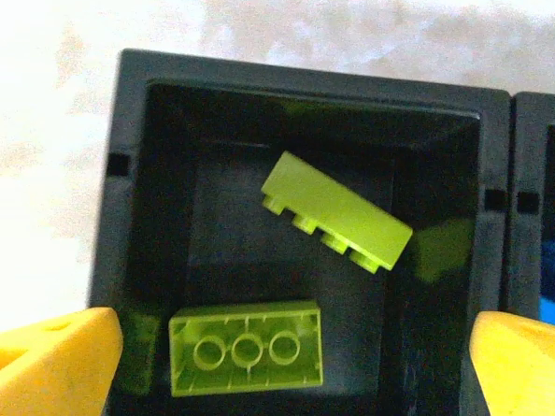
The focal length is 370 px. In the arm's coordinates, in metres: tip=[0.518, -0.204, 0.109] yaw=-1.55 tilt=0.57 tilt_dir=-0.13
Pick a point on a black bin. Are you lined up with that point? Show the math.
Black bin: pixel (132, 202)
Spot straight below the gripper: (279, 283)
Error right in the picture ≈ -0.046 m
Error up in the picture ≈ 0.033 m
Picture right, in the arm's axes = (cos(yaw), sin(yaw)) = (cos(-1.55), sin(-1.55)) = (0.021, -1.000)
Picture up, in the arm's axes = (-sin(yaw), cos(yaw)) = (1.000, 0.021)
Move = error right × picture right + error up × picture up = -0.046 × (0.021, -1.000) + 0.033 × (1.000, 0.021) = (0.032, 0.047) m
New position = tip + move = (0.518, -0.204) + (0.032, 0.047) = (0.550, -0.157) m
Length of the move = √(0.032² + 0.047²) = 0.057 m
Lined up (within 0.02 m)? 0.057 ≥ 0.02, so no
